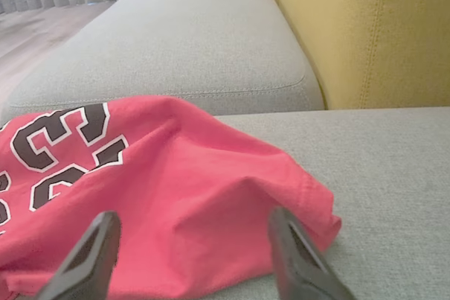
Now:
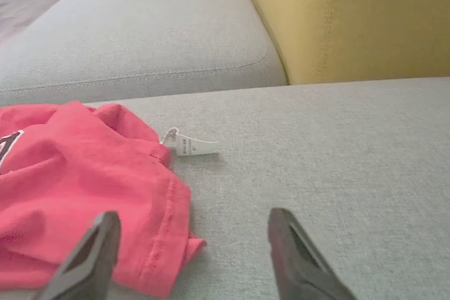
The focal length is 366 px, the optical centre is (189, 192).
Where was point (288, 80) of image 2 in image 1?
[326, 104]
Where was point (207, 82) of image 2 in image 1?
[242, 103]
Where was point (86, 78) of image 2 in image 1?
[120, 96]
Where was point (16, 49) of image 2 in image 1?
[53, 65]
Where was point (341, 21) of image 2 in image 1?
[388, 45]
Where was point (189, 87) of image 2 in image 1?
[224, 108]
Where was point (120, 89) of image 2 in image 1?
hidden
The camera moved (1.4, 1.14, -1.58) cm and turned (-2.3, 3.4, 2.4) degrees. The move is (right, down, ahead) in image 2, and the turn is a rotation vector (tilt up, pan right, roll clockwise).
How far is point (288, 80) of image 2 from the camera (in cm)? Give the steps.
Match in image 1: (326, 104)
Lens distortion: small
Without the rotation = (326, 104) rotated by (2.3, -3.4, -2.4) degrees = (299, 85)
Shift in x = 299 − 288 = 11 px
Pixels from centre = 299 − 189 = 110 px
Depth = (focal length × move right − pixels from centre × move ahead) ÷ shift = (366 × 1.4 − 110 × (-1.58)) ÷ 11 = (512.4 − (-173.8)) ÷ 11 = 686.2 ÷ 11 = 62.4 cm
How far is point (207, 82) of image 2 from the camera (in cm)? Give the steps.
Match in image 1: (242, 103)
Lens distortion: small
Without the rotation = (242, 103) rotated by (2.3, -3.4, -2.4) degrees = (216, 86)
Shift in x = 216 − 207 = 9 px, too small to triangulate
Depth ≈ 57.7 cm
